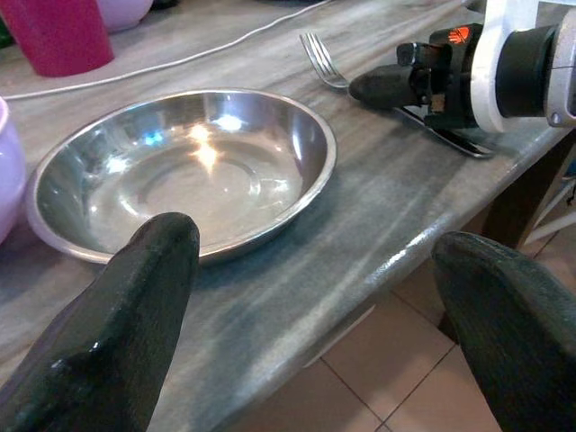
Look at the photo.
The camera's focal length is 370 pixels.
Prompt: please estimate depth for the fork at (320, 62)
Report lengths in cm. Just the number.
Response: 35.3

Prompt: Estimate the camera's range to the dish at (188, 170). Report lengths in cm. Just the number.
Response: 23.3

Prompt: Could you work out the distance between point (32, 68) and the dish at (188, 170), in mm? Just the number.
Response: 308

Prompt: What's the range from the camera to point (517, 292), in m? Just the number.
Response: 0.068

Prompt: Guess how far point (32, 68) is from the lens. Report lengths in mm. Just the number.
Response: 402

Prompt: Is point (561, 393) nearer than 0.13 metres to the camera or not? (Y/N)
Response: Y

